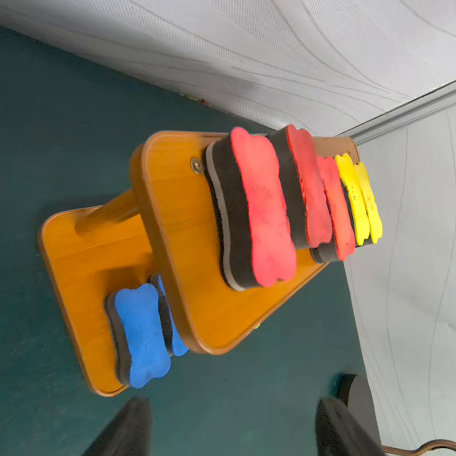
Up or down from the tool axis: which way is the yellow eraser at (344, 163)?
up
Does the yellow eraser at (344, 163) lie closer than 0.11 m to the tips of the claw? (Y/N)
N
